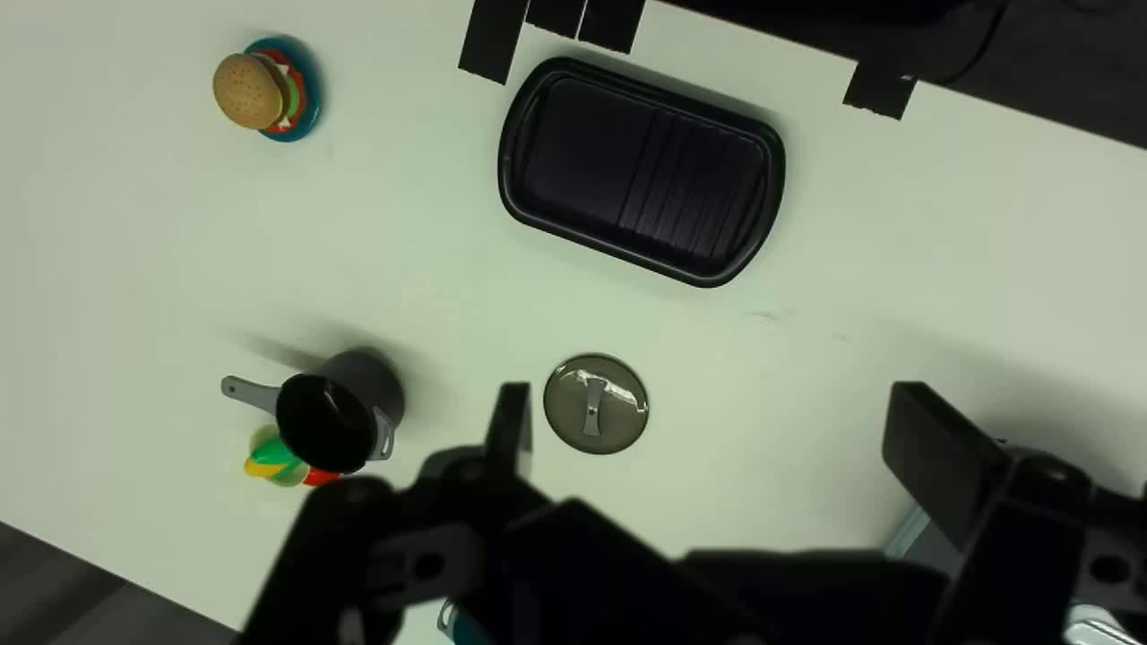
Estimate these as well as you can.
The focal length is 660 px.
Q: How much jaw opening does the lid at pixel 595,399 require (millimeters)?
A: 113
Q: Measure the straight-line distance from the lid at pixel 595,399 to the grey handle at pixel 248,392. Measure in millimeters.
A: 373
